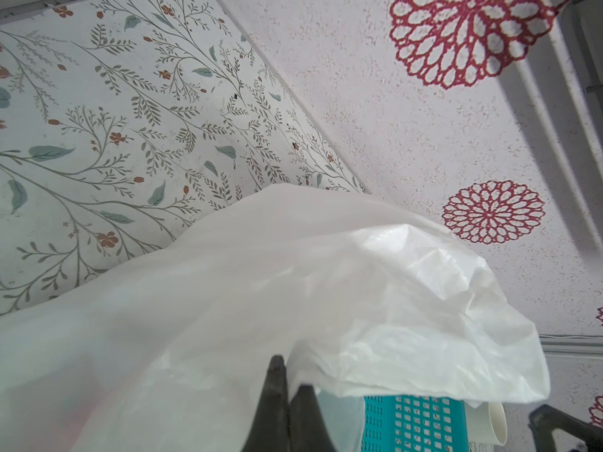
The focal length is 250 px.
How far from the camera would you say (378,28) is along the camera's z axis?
0.405 meters

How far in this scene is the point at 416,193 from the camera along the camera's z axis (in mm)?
584

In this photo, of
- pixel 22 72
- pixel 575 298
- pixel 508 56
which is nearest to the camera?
pixel 22 72

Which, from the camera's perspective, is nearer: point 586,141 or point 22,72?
point 22,72

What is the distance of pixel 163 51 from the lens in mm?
326

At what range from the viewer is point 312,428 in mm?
64

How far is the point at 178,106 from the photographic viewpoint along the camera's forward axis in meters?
0.320

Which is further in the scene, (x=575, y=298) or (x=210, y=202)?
(x=575, y=298)

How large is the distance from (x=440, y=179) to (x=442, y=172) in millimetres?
16

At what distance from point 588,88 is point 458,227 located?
1.118ft

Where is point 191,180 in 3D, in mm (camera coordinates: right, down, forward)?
(-137, -52, 307)

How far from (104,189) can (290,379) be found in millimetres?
265

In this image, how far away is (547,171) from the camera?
46.3 cm

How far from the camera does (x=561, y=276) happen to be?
1.943 feet

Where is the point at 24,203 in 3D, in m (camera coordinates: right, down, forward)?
(-0.235, -0.017, 0.201)

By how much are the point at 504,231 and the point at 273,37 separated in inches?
23.86

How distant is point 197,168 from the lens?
31.6cm

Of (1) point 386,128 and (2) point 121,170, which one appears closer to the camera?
(2) point 121,170

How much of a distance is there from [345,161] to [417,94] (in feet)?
0.603

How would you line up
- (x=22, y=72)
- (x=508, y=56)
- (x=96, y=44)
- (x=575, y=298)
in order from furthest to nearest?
(x=575, y=298)
(x=508, y=56)
(x=96, y=44)
(x=22, y=72)

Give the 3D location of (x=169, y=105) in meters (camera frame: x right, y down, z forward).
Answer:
(-0.169, -0.144, 0.313)

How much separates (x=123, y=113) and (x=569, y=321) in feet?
3.356

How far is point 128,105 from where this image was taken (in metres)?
0.279
